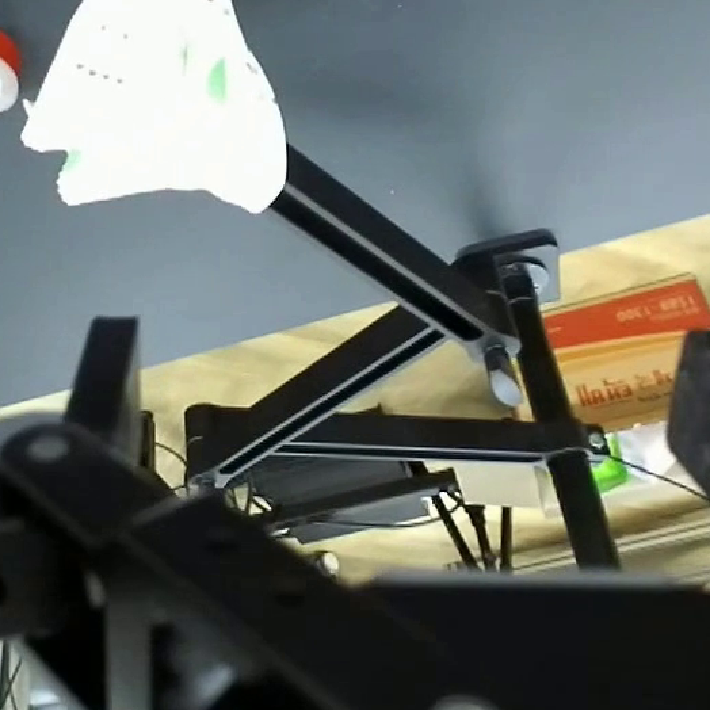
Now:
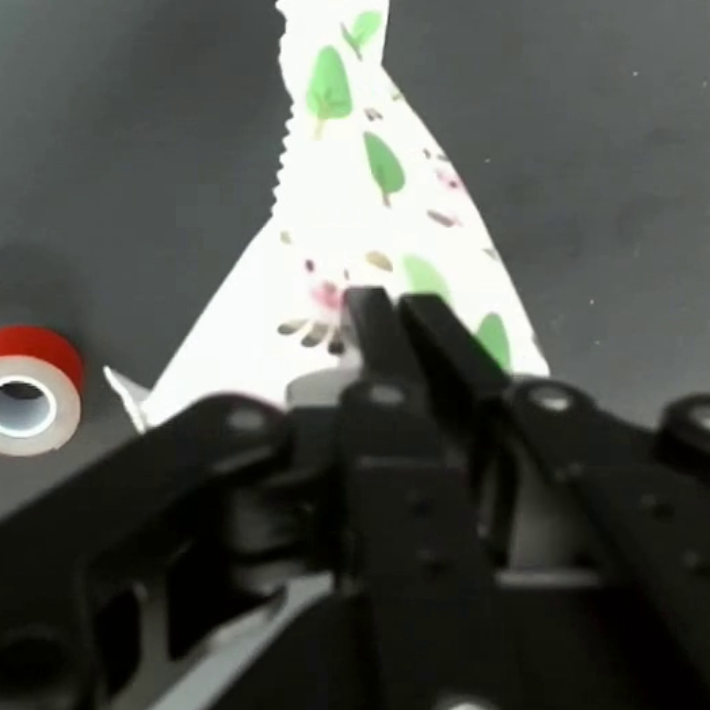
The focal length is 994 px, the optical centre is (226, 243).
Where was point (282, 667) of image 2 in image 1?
on the gripper
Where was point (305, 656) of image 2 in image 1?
on the gripper
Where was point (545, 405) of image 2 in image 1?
on the gripper
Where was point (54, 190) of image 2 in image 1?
out of view
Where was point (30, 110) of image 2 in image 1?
out of view
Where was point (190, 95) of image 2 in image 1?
out of view
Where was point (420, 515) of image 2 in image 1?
on the gripper
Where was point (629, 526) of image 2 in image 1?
on the gripper
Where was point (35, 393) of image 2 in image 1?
out of view
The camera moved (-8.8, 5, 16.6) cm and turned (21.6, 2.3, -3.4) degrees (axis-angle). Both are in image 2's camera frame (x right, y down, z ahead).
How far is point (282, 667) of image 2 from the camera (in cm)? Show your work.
Match in image 1: it moves with the camera, so can't triangulate
Depth by eye ~ 8.6 cm
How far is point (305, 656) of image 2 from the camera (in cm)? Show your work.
Match in image 1: it moves with the camera, so can't triangulate
Depth by eye ~ 8.6 cm
